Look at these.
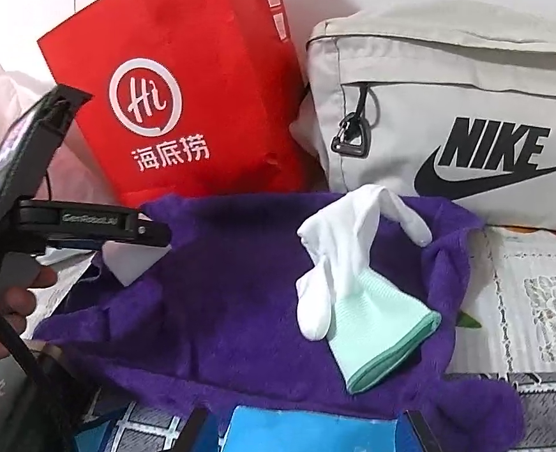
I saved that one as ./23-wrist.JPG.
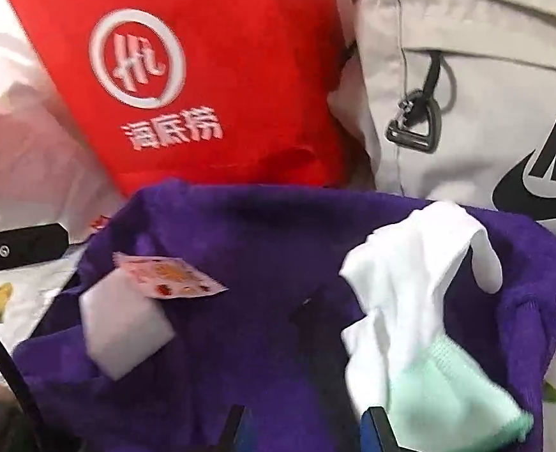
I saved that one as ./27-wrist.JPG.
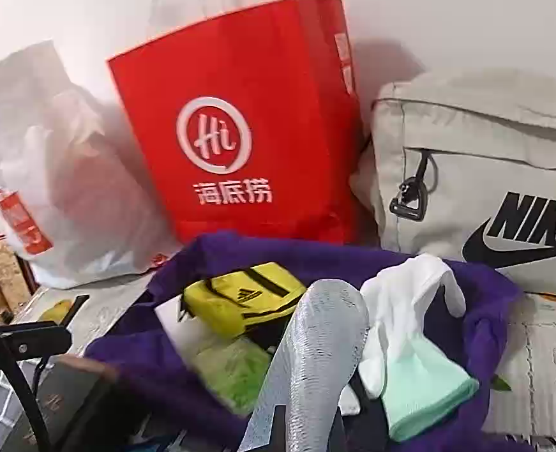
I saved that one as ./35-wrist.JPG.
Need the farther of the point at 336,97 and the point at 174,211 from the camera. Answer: the point at 174,211
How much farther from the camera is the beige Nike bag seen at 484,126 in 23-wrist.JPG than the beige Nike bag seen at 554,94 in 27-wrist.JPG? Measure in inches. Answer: 3.9 in
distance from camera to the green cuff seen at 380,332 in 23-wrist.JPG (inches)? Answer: 8.7 in
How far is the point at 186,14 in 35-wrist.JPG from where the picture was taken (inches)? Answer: 18.3 in
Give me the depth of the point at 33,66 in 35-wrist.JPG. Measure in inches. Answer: 14.4 in
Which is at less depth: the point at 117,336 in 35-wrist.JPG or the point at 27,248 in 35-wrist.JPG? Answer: the point at 117,336 in 35-wrist.JPG
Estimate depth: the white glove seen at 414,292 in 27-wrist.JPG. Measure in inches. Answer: 6.5 in
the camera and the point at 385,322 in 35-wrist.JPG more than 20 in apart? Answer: no
